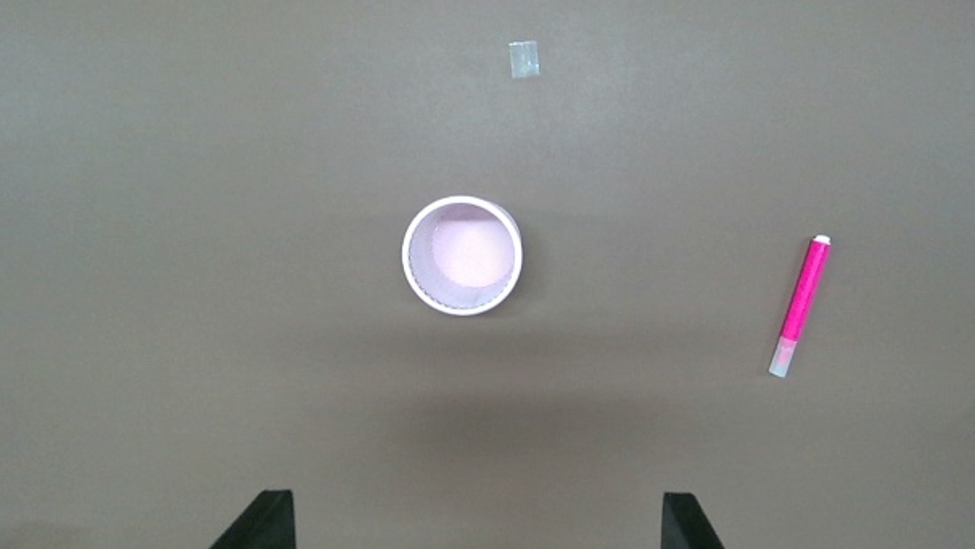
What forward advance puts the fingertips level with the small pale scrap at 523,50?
39.2 centimetres
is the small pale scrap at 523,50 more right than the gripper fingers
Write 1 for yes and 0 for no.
1
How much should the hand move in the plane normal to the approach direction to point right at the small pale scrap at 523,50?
1.3 centimetres right; 21.8 centimetres up
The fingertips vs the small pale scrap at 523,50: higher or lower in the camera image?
lower
